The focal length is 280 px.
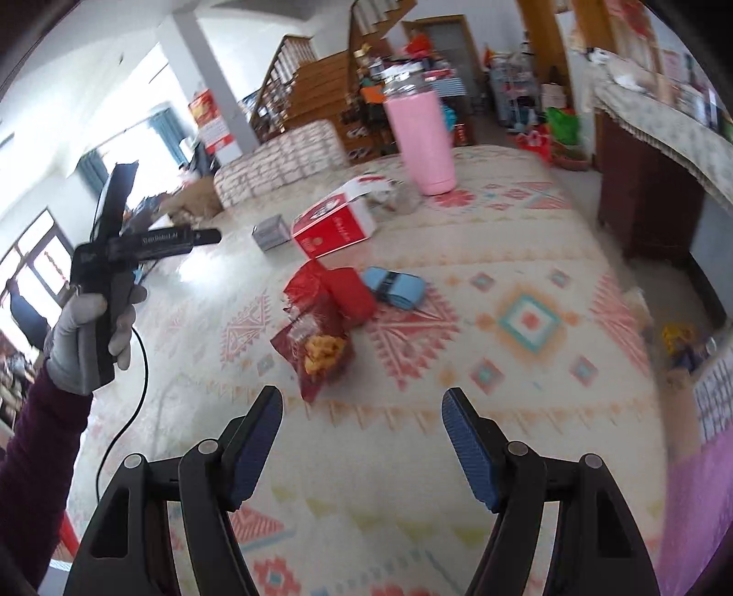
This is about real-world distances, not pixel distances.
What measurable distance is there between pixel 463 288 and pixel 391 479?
161 millimetres

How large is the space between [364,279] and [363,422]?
0.12 metres

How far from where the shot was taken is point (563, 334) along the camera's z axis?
16.6cm

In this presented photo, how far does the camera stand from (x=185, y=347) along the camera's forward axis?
0.32m

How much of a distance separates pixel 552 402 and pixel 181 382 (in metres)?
0.36

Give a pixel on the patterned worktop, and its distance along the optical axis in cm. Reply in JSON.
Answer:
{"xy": [416, 451], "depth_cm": 15.5}

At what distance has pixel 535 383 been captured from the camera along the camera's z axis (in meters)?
0.15

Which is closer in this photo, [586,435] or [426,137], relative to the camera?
[586,435]

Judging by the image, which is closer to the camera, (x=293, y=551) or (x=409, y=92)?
(x=293, y=551)

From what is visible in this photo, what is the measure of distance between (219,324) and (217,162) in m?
3.01

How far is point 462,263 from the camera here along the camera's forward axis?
24.8cm

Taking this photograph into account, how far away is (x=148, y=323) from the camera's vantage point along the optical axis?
423 mm

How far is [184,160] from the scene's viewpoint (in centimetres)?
504.0

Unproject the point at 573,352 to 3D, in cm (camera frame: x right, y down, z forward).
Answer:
(14.8, 2.5, 15.4)

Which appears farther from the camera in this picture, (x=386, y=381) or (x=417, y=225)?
(x=417, y=225)

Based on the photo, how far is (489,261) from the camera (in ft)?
0.78

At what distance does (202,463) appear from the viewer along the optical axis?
63 millimetres

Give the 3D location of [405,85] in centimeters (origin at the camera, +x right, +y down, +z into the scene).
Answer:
(5.3, -27.6, 24.9)
